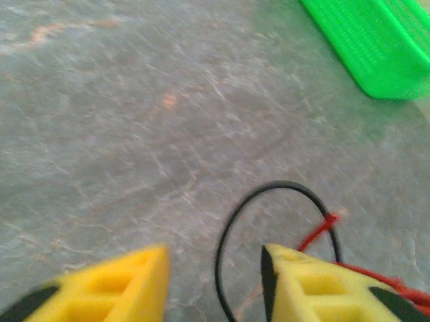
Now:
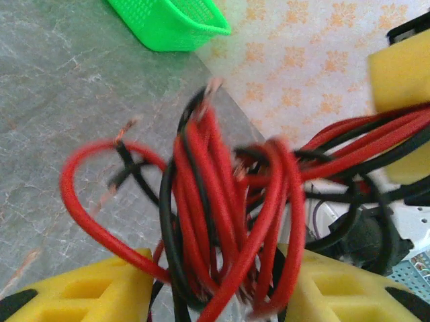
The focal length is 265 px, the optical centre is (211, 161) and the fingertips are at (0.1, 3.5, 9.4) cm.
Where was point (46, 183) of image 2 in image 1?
[278, 214]
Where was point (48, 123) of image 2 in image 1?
[284, 157]
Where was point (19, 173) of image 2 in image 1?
[261, 198]
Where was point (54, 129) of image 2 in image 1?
[287, 164]
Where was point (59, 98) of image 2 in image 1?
[293, 135]
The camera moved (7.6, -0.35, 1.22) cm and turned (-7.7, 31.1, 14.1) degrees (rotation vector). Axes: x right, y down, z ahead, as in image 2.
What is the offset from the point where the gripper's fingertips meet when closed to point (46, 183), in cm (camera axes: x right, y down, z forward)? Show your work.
In image 1: (278, 214)
Lens distortion: small
With the camera's turn undone = (278, 214) rotated by (7.7, -31.1, -14.1) degrees = (138, 178)
Parallax in x = 138 - 46 = 92 px
Pixels from centre = 138 - 211 = -73 px
Depth = (focal length * move right - pixels from centre * move ahead) / parallax = (265 * 7.6 - (-73) * 1.22) / 92 = (2014 - (-89.06)) / 92 = 2103.06 / 92 = 22.9 cm
Right of the camera ≈ -14.5 cm
Down from the camera ≈ 1.9 cm
Offset = (right, down, depth) - fingertips = (-14.5, 1.9, 22.9) - (0.1, 3.5, 9.4) = (-14.6, -1.6, 13.5) cm
Is that point where the fingertips would close? no
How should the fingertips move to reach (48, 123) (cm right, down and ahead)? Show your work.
In image 1: (284, 157)
Lens distortion: small
With the camera's turn undone = (284, 157) rotated by (7.7, -31.1, -14.1) degrees = (130, 121)
Parallax in x = 130 - 48 = 82 px
Pixels from centre = 130 - 211 = -81 px
Depth = (focal length * move right - pixels from centre * move ahead) / parallax = (265 * 7.6 - (-81) * 1.22) / 82 = (2014 - (-98.82)) / 82 = 2112.82 / 82 = 25.8 cm
Right of the camera ≈ -16.1 cm
Down from the camera ≈ -3.8 cm
Offset = (right, down, depth) - fingertips = (-16.1, -3.8, 25.8) - (0.1, 3.5, 9.4) = (-16.2, -7.3, 16.4) cm
Is that point where the fingertips would close? no
